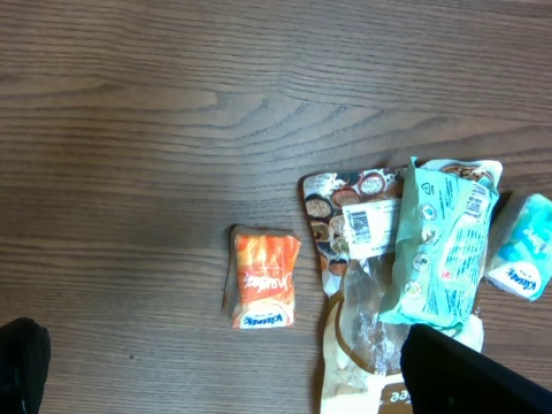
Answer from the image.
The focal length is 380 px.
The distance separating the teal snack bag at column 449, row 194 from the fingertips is 23.6 centimeters.
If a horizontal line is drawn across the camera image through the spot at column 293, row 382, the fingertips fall above it.
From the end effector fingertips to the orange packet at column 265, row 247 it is 18.2 centimeters.
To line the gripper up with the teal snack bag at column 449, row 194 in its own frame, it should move 16.1 centimeters to the right and 3.5 centimeters down.
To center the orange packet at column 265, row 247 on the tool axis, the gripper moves 3.2 centimeters to the right and 7.5 centimeters down.
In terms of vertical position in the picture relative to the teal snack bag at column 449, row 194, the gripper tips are further down.
